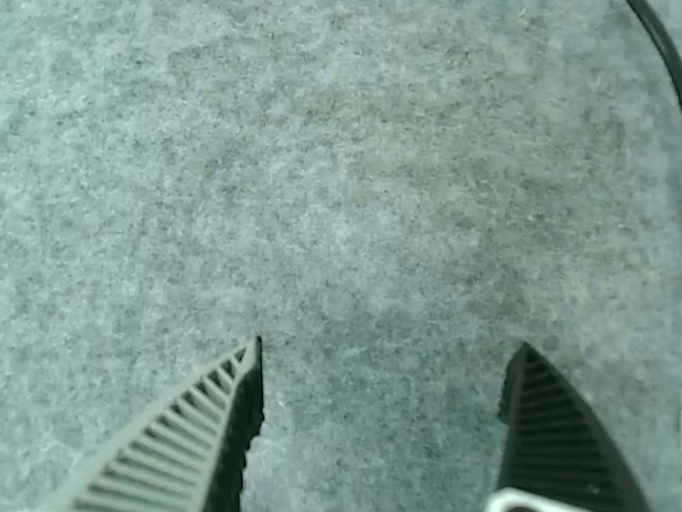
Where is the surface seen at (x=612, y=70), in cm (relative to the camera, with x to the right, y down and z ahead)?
(7.5, -5.1, 15.6)

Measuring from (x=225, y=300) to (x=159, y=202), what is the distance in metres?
0.032

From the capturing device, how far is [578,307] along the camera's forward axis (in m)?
0.143

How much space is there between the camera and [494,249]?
0.476 feet

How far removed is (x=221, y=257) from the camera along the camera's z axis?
0.141 m

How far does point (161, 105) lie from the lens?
149 millimetres

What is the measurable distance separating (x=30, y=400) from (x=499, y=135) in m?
0.139

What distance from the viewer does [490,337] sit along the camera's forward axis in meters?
0.140

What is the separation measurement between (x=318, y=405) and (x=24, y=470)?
7.2 cm

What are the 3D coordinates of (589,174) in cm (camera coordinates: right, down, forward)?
(6.6, -2.2, 15.0)

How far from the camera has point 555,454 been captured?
0.291 ft

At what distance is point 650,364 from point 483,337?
4.2 centimetres

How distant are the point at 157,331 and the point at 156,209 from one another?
0.032m

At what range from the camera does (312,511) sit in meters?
0.130

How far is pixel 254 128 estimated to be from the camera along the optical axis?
0.149 meters

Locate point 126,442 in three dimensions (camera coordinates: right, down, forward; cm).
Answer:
(-3.5, 3.0, 8.8)

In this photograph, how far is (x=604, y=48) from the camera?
15.7 cm
